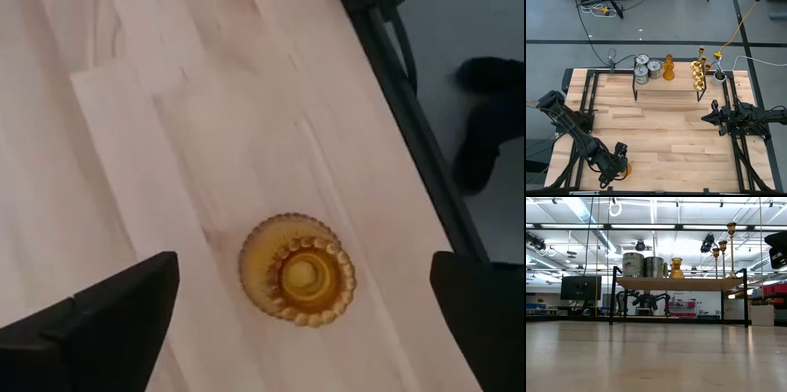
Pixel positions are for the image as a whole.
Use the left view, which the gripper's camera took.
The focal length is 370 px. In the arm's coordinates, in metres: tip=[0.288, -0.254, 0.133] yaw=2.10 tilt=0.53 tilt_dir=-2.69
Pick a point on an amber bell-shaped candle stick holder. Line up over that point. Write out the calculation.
Amber bell-shaped candle stick holder: at (296, 269)
Spot straight below the gripper: (293, 273)
Error right in the image ≈ 0.001 m
Error up in the image ≈ 0.001 m
Image right, in the arm's axes = (cos(yaw), sin(yaw)) = (cos(2.10), sin(2.10)) = (-0.505, 0.863)
Image up, in the arm's axes = (-sin(yaw), cos(yaw)) = (-0.863, -0.505)
Move = error right × image right + error up × image up = 0.001 × (-0.505, 0.863) + 0.001 × (-0.863, -0.505) = (-0.001, 0.000) m
Target = tip + move = (0.288, -0.254) + (-0.001, 0.000) = (0.287, -0.254) m
Length of the move = √((-0.001)² + 0.000²) = 0.001 m
Lined up to begin with (within 0.02 m)? 0.001 < 0.02, so yes
